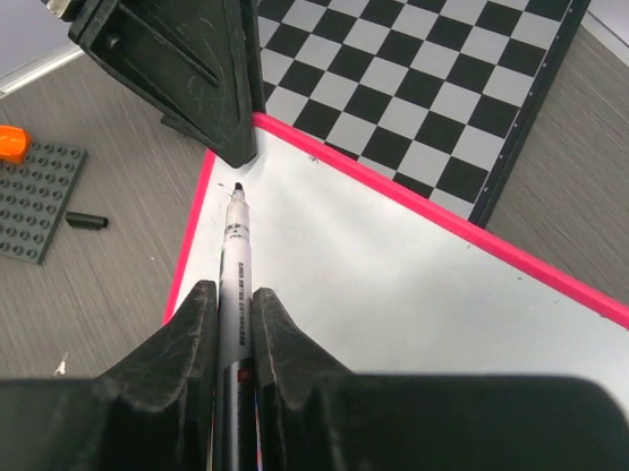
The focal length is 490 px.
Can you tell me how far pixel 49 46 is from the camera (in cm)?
57.9

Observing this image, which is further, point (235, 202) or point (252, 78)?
point (252, 78)

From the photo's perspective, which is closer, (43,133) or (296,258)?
(296,258)

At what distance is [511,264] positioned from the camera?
196 millimetres

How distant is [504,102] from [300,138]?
0.331 meters

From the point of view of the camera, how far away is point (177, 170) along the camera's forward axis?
479 mm

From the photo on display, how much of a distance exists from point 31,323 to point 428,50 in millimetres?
463

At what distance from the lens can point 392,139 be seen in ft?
1.522

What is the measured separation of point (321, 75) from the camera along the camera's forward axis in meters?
0.489

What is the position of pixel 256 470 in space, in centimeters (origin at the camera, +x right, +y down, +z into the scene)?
(-1.2, 4.8, 9.9)

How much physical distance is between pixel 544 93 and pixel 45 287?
0.500 meters

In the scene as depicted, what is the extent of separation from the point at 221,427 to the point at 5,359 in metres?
0.413

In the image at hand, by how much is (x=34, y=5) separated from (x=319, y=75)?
348 mm

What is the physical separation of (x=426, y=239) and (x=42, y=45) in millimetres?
588

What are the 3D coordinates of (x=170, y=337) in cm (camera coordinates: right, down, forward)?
(-3.0, 2.1, 9.8)

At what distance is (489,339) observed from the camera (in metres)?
0.210

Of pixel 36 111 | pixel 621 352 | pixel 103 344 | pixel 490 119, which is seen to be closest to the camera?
pixel 621 352

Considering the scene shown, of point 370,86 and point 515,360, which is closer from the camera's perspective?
point 515,360

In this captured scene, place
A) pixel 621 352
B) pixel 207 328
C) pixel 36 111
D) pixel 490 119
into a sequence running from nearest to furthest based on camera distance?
1. pixel 207 328
2. pixel 621 352
3. pixel 490 119
4. pixel 36 111

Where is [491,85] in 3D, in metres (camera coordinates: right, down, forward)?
(0.162, -0.140, 0.483)

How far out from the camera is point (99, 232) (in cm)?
45.7

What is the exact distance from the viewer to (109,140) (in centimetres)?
49.2

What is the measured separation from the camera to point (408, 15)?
51.2 centimetres
